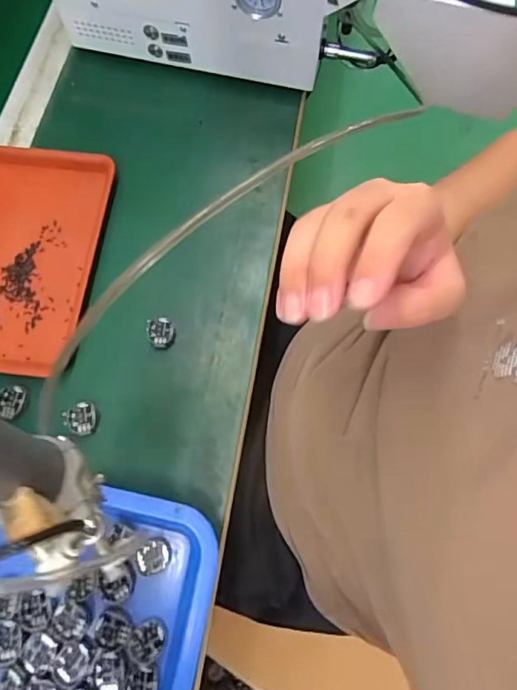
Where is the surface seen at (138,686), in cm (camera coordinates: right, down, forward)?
(-9.1, 24.4, 39.6)

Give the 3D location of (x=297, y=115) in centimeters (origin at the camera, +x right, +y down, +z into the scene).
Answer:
(4.3, -27.0, 50.8)

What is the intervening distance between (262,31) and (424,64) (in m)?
0.168

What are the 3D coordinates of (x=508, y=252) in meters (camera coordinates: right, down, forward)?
(0.144, -0.058, 0.273)

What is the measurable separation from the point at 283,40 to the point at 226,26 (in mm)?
60

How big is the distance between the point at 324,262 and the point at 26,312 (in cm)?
35.8

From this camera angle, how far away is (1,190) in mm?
480

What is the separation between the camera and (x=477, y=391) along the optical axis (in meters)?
0.265

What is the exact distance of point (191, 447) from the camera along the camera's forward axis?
0.431 metres

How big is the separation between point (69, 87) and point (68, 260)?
22.6 cm

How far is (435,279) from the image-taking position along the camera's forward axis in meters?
0.243

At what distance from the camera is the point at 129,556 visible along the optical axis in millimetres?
413

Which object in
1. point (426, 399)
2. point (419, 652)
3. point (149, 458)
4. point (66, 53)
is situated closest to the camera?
point (419, 652)

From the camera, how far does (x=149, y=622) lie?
1.328 feet

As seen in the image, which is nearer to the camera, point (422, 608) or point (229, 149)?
point (422, 608)

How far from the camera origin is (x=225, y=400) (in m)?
0.444

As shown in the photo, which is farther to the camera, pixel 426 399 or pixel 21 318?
pixel 21 318

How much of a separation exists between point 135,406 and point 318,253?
0.284 m

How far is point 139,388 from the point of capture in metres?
0.449

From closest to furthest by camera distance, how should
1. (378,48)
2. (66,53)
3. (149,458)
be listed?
(149,458) → (378,48) → (66,53)

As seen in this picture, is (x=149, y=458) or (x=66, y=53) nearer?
(x=149, y=458)

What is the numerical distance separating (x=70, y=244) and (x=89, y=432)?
19.0 cm

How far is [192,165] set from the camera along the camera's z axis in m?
0.503
